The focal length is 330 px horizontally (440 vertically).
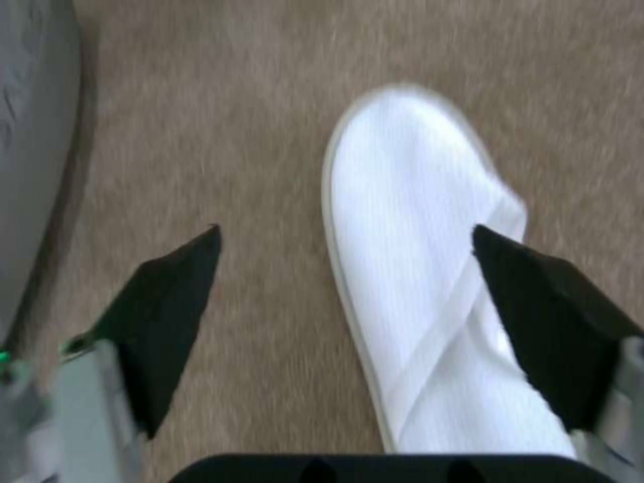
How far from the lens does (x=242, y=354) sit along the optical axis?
0.223 metres

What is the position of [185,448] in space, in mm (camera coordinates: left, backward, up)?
(90, -212, -101)

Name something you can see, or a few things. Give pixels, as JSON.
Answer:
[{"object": "slipper", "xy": [415, 270]}]

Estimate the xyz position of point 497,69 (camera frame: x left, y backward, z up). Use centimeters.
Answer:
(-13.9, -25.8, 10.3)

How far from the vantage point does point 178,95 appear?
1.035 ft

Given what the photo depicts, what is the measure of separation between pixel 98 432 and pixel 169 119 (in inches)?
11.31

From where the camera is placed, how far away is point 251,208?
0.258m

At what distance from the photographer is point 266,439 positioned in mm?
205

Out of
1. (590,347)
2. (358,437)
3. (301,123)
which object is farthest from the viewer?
(301,123)

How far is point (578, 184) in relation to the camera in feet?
0.706

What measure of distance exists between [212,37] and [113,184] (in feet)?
0.485

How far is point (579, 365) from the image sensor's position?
0.079 metres

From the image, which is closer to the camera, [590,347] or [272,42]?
[590,347]

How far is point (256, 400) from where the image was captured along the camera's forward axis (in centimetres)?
21.3

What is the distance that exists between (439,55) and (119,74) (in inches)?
12.66

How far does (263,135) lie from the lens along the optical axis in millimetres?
280

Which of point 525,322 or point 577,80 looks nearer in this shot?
point 525,322

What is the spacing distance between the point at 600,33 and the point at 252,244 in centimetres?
29.6
